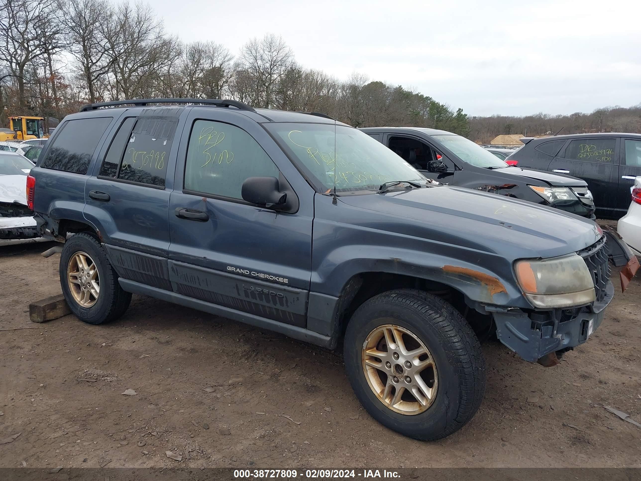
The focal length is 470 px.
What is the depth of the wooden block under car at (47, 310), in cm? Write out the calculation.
Edge pixels: (29, 317), (68, 304)
Actual size ≈ 38.4 cm
Size in pixels = √((68 - 29)² + (317 - 304)²) = 41 px
Distance from the camera = focal length · actual size / size in pixels = 470 · 38.4 / 41 = 440.2 cm
